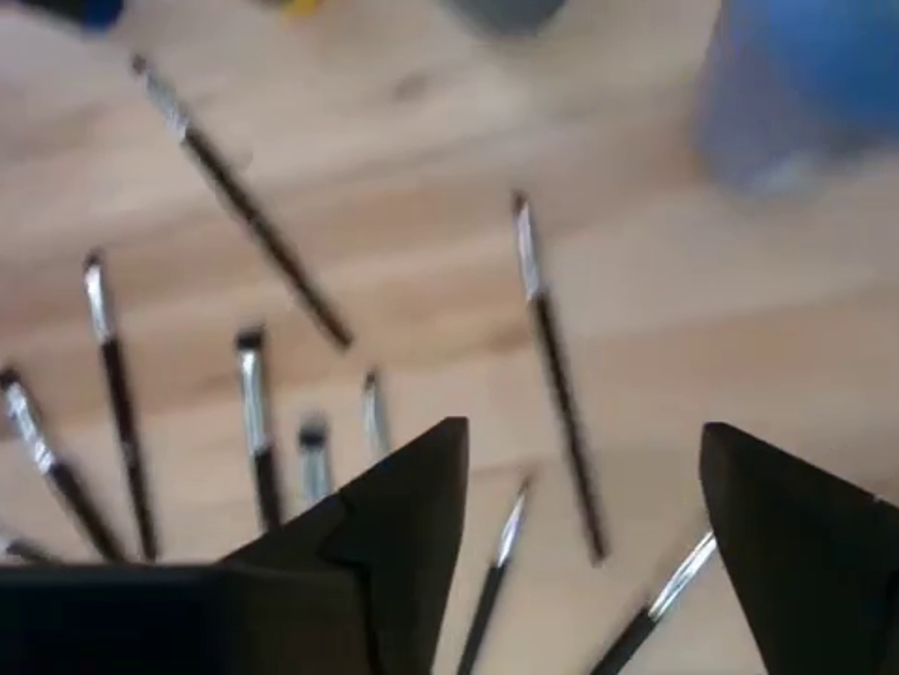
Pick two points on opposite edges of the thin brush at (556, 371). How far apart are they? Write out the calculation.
Physical span ≈ 14.3 cm
Opposite edges: (515, 195), (601, 560)
Span in the image = √((601 − 515)² + (560 − 195)²) = 375 px
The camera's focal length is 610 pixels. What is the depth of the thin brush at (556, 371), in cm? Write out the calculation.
Distance = focal length × physical span ÷ span in the image = 610 × 14.3 ÷ 375 = 23.3 cm
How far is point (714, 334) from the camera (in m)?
0.215
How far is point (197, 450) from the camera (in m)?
0.268
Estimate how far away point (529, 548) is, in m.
0.243
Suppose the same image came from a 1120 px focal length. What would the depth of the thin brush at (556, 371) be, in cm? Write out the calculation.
Distance = focal length × physical span ÷ span in the image = 1120 × 14.3 ÷ 375 = 42.7 cm
